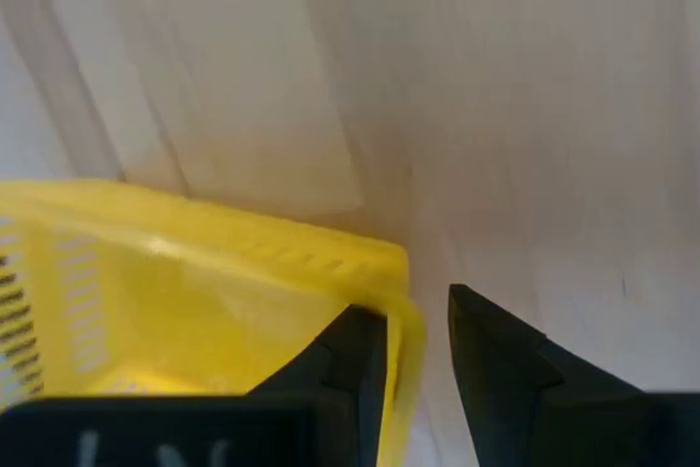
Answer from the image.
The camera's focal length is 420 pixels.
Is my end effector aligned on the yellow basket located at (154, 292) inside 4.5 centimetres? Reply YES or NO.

NO

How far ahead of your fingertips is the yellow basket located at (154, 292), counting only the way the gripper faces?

The yellow basket located at (154, 292) is 1.8 inches ahead.

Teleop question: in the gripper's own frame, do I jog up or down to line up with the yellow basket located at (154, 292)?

In gripper coordinates, the vertical direction toward the yellow basket located at (154, 292) is down.

